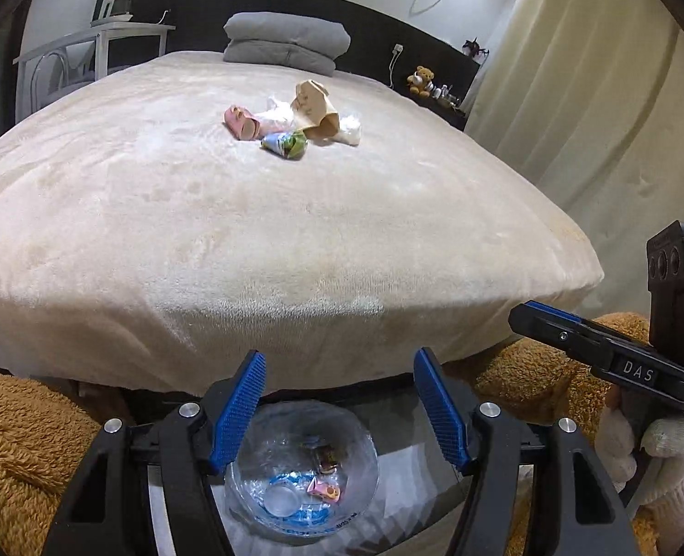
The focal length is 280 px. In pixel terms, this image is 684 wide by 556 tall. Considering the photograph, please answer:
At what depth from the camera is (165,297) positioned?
0.17 m

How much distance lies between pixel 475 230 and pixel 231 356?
31.3 cm

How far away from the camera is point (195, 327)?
0.597ft

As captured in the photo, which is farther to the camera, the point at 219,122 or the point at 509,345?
the point at 509,345

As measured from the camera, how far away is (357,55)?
1584mm

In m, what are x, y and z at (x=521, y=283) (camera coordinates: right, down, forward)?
(0.245, 0.006, 0.332)

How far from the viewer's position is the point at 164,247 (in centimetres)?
17.5

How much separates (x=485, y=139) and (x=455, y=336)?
2.03 meters

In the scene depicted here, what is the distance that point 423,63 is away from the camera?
170.6 centimetres

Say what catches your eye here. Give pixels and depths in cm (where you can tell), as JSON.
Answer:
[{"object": "clear liner", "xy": [368, 442]}, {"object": "beige bed", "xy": [248, 253], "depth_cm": 20.2}, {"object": "brown paper bag", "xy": [315, 111], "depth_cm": 34.4}, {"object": "blue-green wrapper", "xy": [285, 145], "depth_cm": 27.8}, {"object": "pink carton", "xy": [241, 122], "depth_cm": 29.8}, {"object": "curtain", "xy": [570, 93]}]

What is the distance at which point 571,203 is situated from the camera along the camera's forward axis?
102.9cm

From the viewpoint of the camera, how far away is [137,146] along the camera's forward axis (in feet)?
0.71

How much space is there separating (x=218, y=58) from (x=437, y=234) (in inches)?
62.71

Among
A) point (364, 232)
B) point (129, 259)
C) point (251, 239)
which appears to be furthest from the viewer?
point (364, 232)

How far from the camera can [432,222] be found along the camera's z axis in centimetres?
30.0

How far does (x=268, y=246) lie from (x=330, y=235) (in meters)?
0.06

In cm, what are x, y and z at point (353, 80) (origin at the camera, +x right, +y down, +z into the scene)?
(6.6, -113.1, 133.9)

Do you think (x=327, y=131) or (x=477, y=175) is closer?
(x=327, y=131)
